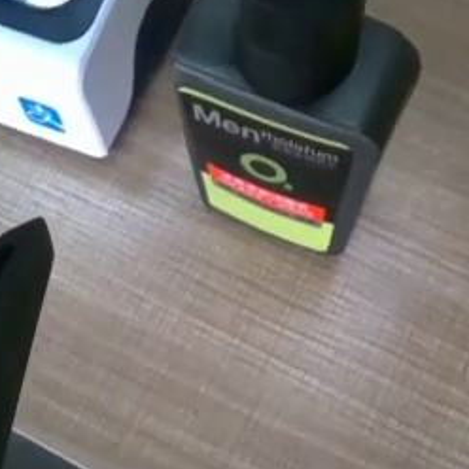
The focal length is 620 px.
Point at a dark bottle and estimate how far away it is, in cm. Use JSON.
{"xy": [295, 70], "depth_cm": 14.8}
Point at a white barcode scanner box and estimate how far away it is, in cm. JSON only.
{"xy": [23, 16], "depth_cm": 21.6}
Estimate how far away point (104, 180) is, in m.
0.259
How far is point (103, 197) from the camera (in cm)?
25.7
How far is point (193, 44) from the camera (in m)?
0.163
